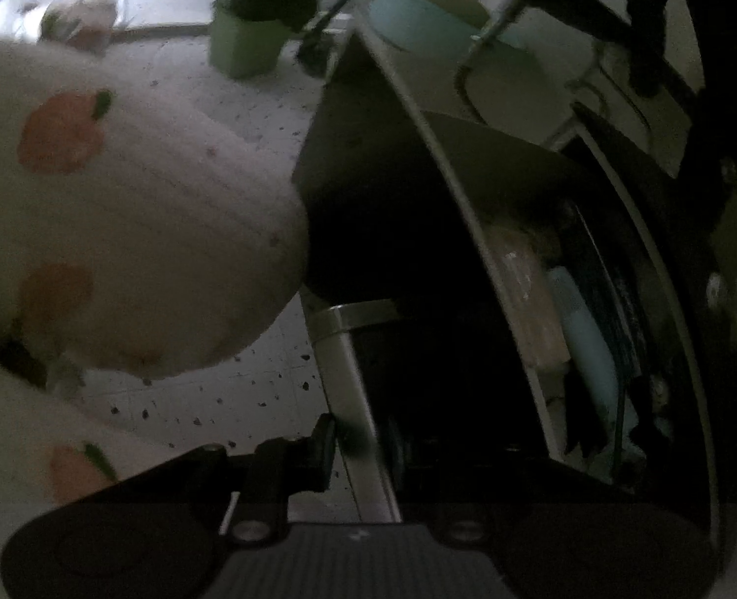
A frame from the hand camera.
The range from the camera to the green pot at (247, 46) is 84 cm.
The range from the camera to the spot at pixel (583, 323) is 28 cm.
The range from the camera to the spot at pixel (632, 370) is 24 cm.
The range from the camera to the spot at pixel (579, 459) is 27 cm.
The range from the camera to the spot at pixel (554, 299) is 31 cm.
